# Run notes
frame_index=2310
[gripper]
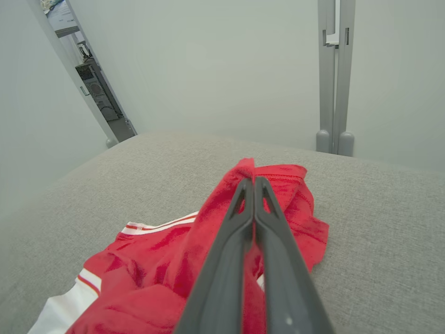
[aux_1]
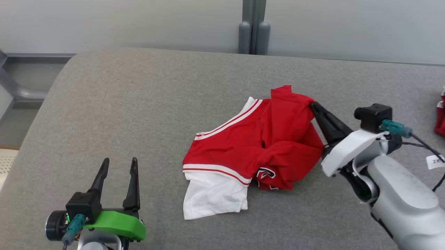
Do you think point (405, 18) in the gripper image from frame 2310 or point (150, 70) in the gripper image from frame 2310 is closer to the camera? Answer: point (405, 18) in the gripper image from frame 2310
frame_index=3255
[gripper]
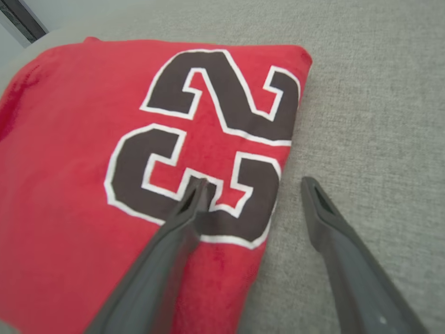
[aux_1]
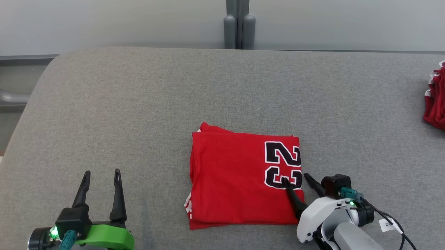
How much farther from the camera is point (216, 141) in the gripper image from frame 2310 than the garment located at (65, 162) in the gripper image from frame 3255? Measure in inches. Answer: 14.5
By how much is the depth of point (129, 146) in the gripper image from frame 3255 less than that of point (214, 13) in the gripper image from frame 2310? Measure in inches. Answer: 20.9
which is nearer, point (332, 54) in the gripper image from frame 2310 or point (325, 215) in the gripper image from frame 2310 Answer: point (325, 215) in the gripper image from frame 2310
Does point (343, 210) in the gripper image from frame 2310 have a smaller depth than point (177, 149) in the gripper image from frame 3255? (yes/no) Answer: no
